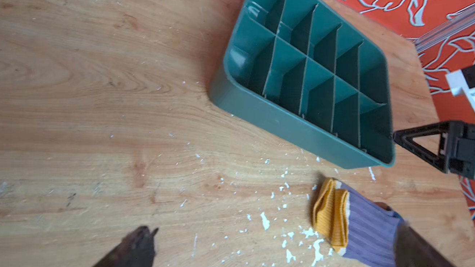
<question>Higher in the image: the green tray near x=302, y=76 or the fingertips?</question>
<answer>The green tray near x=302, y=76.</answer>
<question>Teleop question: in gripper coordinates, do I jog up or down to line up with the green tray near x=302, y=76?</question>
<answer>Down.</answer>
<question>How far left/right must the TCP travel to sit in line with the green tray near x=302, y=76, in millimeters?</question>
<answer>53 mm right.</answer>
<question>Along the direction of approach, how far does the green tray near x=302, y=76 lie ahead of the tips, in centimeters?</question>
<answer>28.9 cm.</answer>
